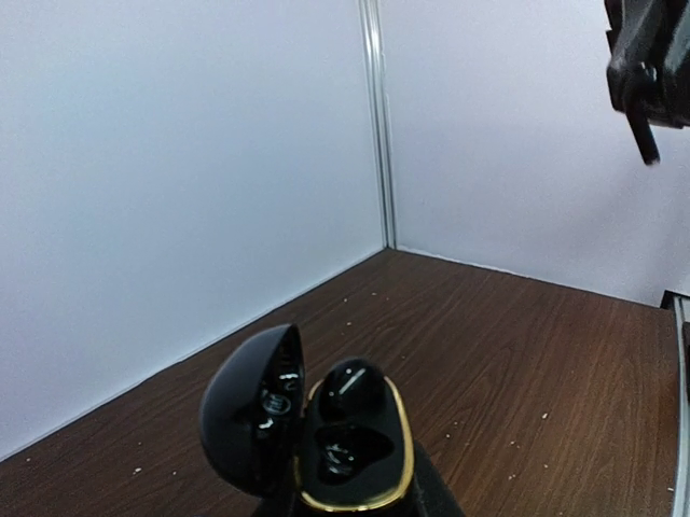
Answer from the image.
Where along the depth axis is the open black case at pixel (356, 458), counting from the camera?
1: 3.2 centimetres
2: 6.8 centimetres

2

Tell me the distance between the camera and the spot at (432, 249).
1: 36.9 centimetres
2: 58.3 centimetres
3: 92.0 centimetres
4: 23.4 centimetres

3

Figure out the depth difference between the spot at (396, 275) and the closer spot at (132, 177)
1: 31.8 centimetres
2: 59.9 centimetres

1

Assess if the spot at (247, 209) is at a larger distance from the camera than the spot at (603, 385).
1: No
2: Yes

2

As seen in the photo, which lies farther from the camera: the spot at (479, 209) or the spot at (599, 447)?
1: the spot at (479, 209)
2: the spot at (599, 447)

1

Distance, the open black case at pixel (356, 458) to the spot at (132, 177)?
1: 28.7 centimetres
2: 56.1 centimetres

2

What is the Euclidean distance between the spot at (247, 209) and the spot at (396, 275)?
1: 34.8 centimetres
2: 20.4 centimetres

1

